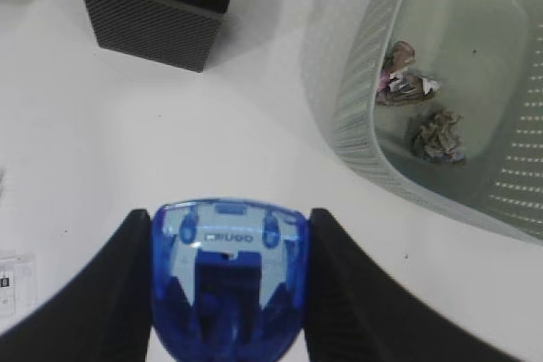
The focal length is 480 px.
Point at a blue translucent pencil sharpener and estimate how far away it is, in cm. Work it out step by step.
Position in the image: (231, 257)
Edge pixels: (153, 287), (305, 287)
Size in pixels = 305 − 153 = 152 px
Actual size ≈ 3.2 cm
Distance from the camera = focal length × actual size / size in pixels = 480 × 3.2 / 152 = 10.1 cm
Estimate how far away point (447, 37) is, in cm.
35.8
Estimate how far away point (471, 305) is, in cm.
33.3
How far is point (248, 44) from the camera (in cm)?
33.7
